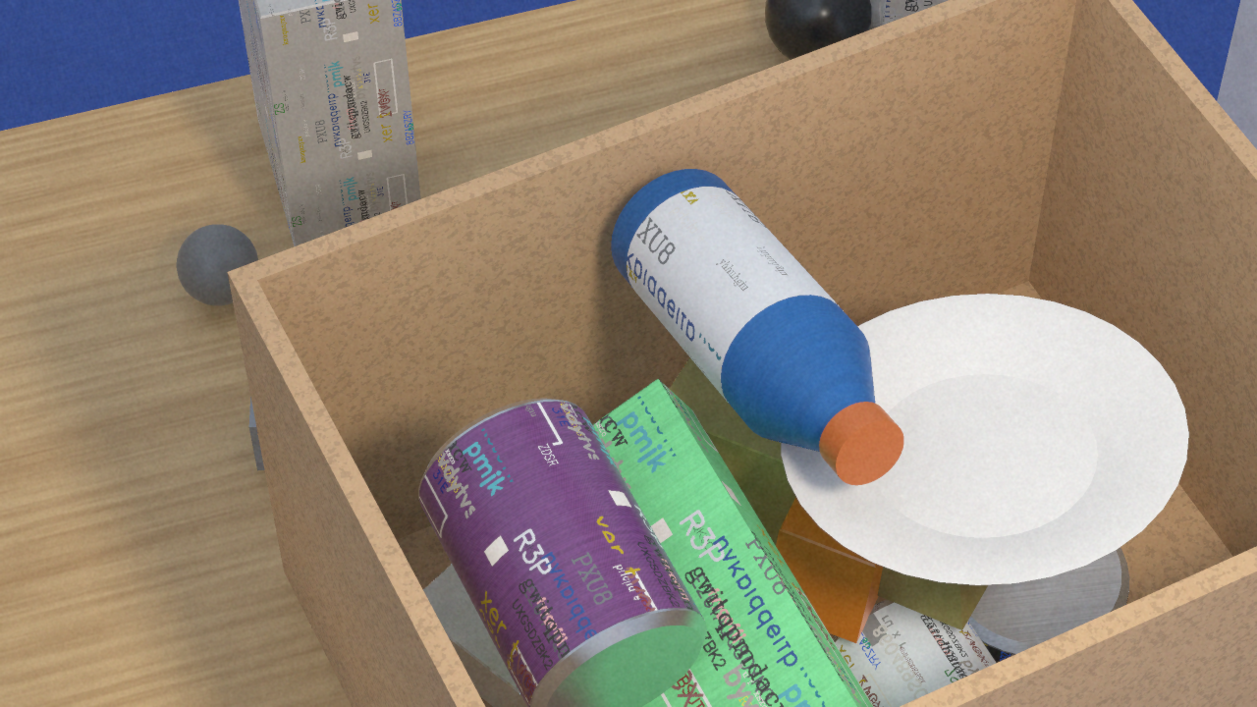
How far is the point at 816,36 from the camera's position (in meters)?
1.461

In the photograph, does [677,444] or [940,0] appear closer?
[677,444]

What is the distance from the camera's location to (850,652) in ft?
3.971

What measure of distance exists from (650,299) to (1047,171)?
256 mm

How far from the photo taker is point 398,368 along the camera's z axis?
1223 millimetres

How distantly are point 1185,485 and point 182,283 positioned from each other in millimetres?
487

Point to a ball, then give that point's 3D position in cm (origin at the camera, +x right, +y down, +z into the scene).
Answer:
(212, 262), at (-19.9, -4.4, 137.7)

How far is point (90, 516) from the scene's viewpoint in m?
1.333

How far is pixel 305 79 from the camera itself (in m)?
1.325

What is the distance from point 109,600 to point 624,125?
1.099 ft

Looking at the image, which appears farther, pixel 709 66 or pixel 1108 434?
pixel 709 66

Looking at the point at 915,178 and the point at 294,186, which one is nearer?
the point at 915,178

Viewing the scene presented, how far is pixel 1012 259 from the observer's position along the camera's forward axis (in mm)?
1388

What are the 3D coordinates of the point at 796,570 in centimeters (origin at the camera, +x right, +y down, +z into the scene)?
(7.0, 9.0, 118.7)

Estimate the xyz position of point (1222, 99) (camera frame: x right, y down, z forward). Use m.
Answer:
(0.369, -0.158, 1.784)

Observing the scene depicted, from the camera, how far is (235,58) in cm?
259.4

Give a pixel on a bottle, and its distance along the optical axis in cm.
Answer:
[755,322], 112.0 cm

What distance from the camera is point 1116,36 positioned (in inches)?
48.44

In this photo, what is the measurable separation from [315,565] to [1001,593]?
0.984 feet
